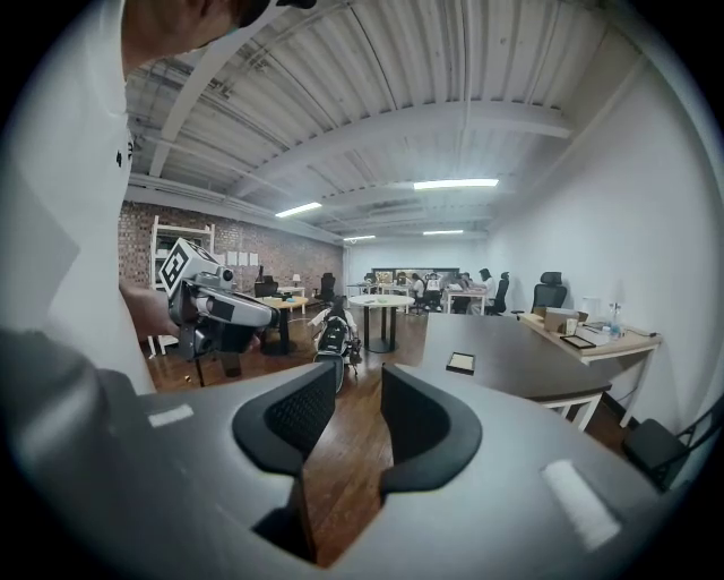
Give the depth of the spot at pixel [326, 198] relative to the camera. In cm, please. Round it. 349 cm, roughly.
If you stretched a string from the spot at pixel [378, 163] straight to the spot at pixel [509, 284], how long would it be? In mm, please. 3468 mm or so.
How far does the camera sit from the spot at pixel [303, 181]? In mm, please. Looks like 2795 mm.
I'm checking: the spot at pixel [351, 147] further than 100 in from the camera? No
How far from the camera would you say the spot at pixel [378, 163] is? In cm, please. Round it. The camera is 234 cm from the spot at pixel [378, 163].
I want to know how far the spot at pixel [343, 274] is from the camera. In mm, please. Close to 5701 mm.
